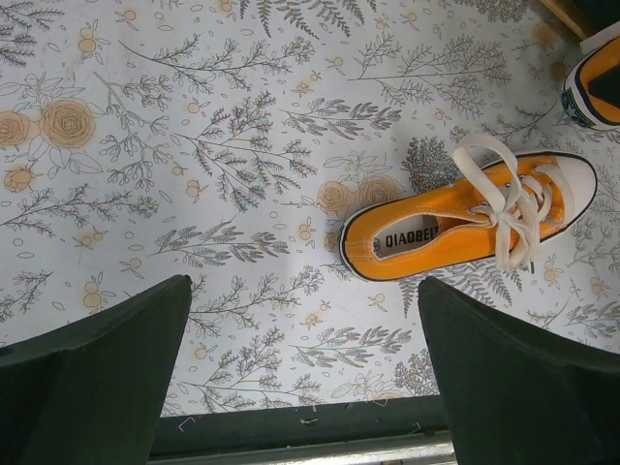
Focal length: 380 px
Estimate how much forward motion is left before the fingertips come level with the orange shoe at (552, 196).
About 147 millimetres
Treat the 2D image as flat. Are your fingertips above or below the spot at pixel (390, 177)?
Below
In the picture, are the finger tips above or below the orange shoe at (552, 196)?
Below
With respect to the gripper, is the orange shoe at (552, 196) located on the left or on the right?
Right
